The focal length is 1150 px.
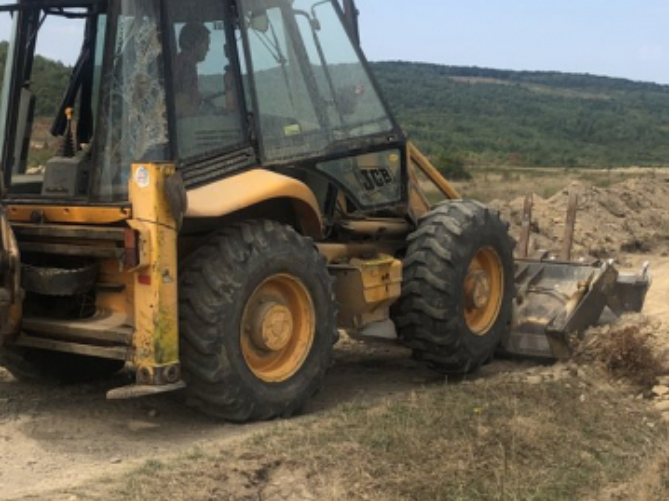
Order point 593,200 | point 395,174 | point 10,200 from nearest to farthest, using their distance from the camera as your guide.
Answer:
point 10,200, point 395,174, point 593,200

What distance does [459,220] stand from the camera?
26.9ft

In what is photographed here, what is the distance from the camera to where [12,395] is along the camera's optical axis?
24.6 feet

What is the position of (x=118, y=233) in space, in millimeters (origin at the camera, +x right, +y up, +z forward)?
(-1193, 92, 6326)

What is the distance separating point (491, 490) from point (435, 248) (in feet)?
8.59

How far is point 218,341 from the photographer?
6459 mm

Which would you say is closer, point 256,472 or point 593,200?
point 256,472

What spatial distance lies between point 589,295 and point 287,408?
287 centimetres

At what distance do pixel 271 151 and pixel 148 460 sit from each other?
2194 millimetres

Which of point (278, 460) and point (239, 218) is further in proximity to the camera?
point (239, 218)

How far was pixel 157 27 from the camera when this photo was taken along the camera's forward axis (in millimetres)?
6657

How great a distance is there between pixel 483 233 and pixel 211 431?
2.66m

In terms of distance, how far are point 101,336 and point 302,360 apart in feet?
4.25

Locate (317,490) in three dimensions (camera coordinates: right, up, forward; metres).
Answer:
(-0.08, -1.18, 5.59)

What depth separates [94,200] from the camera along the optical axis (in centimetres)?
659

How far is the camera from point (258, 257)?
6.65m

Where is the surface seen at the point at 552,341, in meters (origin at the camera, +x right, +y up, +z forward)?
(1.64, -0.69, 8.61)

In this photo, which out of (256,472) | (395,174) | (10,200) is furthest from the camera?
(395,174)

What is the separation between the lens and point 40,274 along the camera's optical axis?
21.0 feet

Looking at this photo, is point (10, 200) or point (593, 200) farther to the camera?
point (593, 200)

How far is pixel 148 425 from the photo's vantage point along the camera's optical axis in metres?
6.94

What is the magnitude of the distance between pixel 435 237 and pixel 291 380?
1.69 m

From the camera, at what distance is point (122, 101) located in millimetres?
6573
